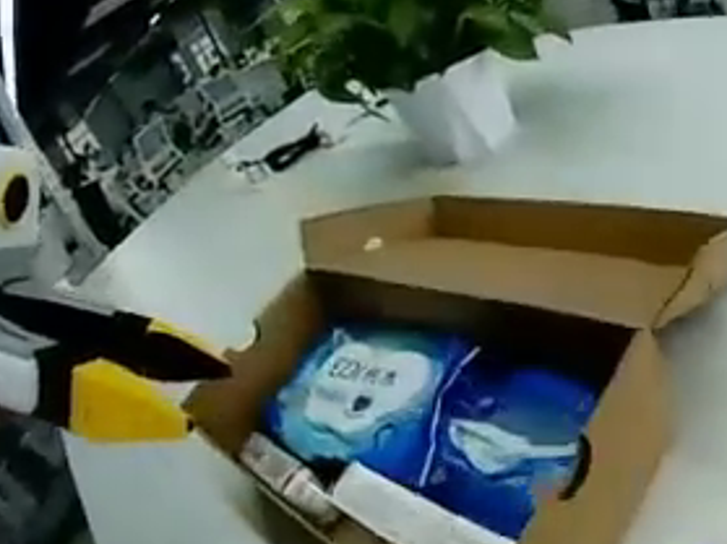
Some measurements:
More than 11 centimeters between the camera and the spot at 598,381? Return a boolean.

true

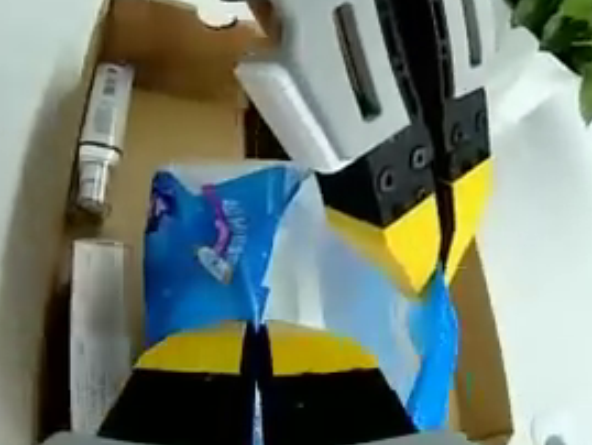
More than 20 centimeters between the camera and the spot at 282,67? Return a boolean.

false

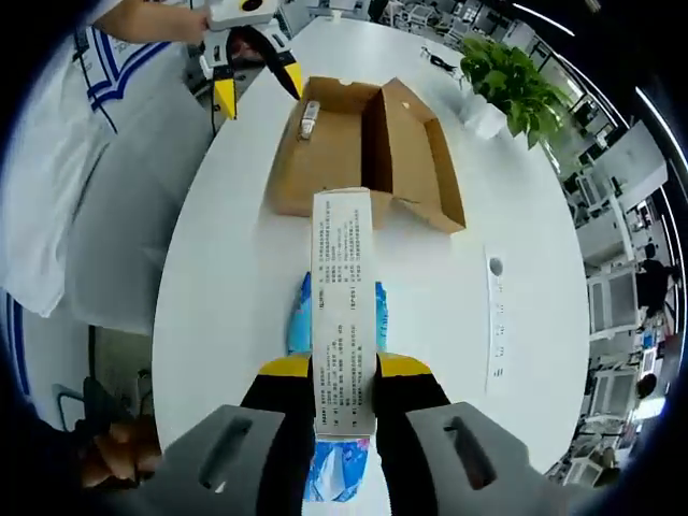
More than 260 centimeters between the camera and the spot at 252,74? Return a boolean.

false

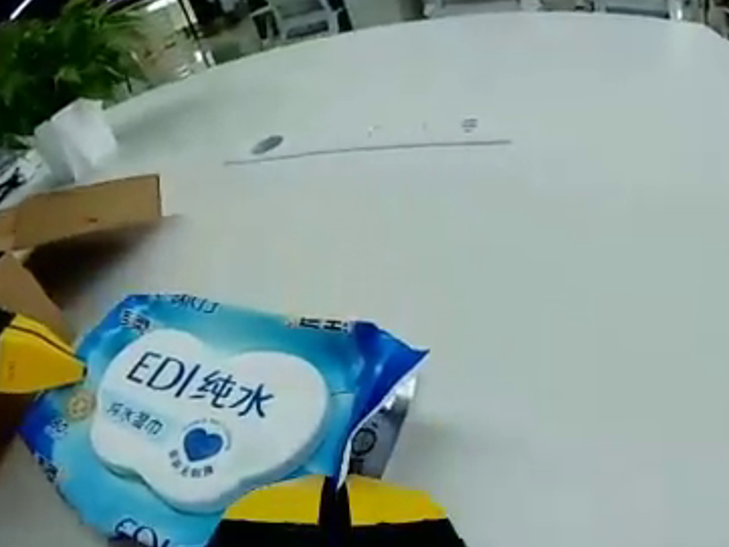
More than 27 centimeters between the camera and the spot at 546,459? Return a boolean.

false

